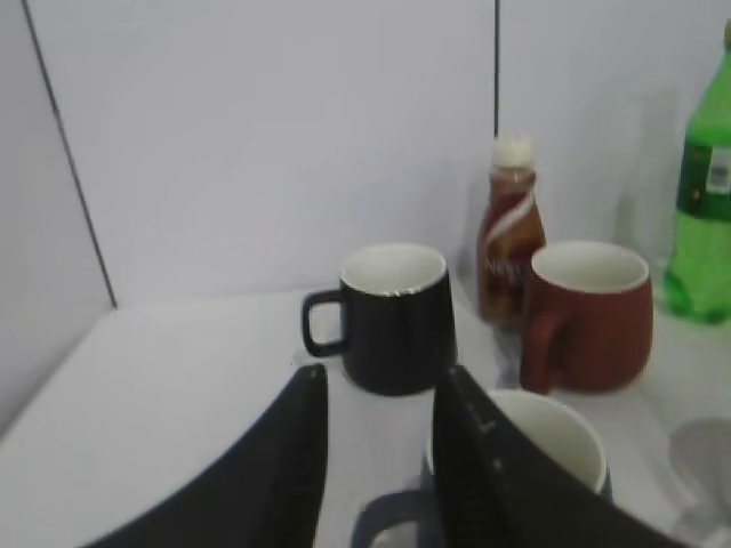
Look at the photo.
<question>Tool tip moves 58 centimetres along its heading. Still short of the bottle at (511, 233) afterwards? Answer yes or no.</question>
<answer>no</answer>
<question>Is the cup at (587, 307) less than 60 centimetres away from the gripper tips or not? Answer yes or no.</question>
<answer>yes</answer>
<question>does the gripper need to shift left to line up with the bottle at (511, 233)
Answer yes or no.</question>
<answer>no</answer>
